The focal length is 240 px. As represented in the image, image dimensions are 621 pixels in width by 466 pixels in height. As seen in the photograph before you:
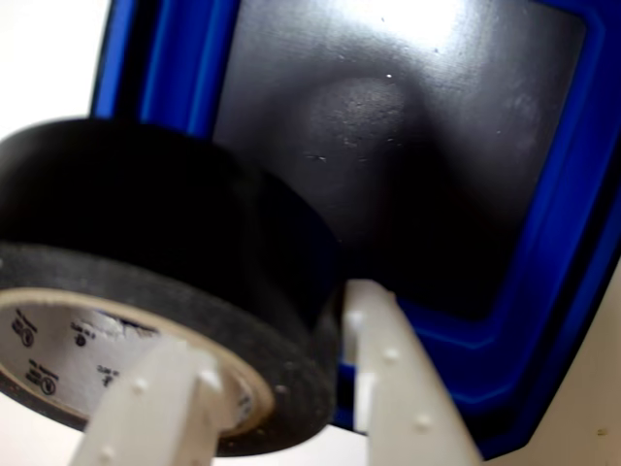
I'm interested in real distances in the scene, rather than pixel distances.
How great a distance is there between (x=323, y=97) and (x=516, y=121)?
0.15m

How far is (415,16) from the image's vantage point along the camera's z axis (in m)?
0.18

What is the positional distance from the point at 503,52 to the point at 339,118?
5.12 inches

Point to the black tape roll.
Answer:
[194, 263]

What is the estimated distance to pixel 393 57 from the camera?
0.19m

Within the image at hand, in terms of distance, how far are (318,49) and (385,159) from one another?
10.3 cm

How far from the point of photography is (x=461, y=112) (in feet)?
0.61

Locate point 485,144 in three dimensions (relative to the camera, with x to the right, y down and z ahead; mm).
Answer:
(145, -71, 189)

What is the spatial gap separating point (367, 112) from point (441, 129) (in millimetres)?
60

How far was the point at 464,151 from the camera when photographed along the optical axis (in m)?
0.19

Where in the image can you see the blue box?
[563, 222]

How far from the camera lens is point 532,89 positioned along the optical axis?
179 millimetres

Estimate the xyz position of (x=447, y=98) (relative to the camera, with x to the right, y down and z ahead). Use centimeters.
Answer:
(11.3, -10.6, 18.7)

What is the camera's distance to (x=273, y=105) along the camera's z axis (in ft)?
0.66

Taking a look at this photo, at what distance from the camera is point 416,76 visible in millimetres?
187

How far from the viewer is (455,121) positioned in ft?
0.62
